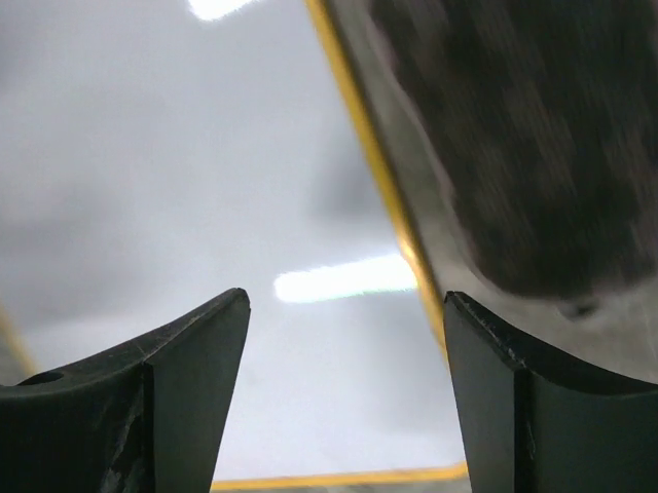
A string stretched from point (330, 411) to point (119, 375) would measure 167mm.
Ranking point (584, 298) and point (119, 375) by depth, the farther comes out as point (584, 298).
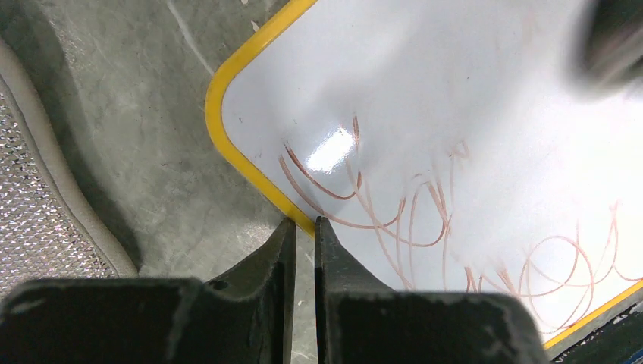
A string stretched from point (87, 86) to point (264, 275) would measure 95mm.
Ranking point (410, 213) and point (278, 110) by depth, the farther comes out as point (410, 213).
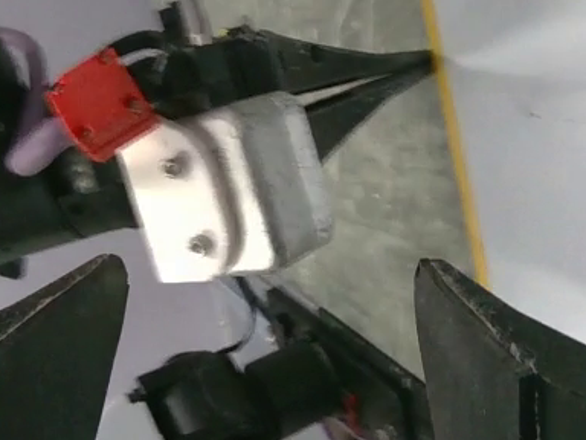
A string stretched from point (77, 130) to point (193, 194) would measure 30mm.
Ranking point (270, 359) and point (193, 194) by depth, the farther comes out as point (270, 359).
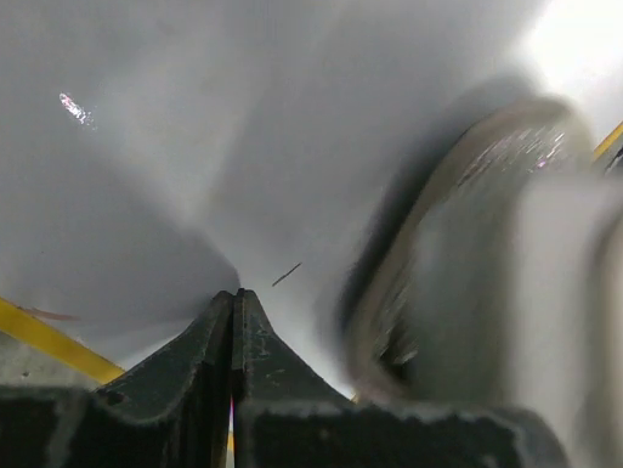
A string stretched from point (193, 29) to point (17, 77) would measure 36mm.
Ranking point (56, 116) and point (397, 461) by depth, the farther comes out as point (56, 116).
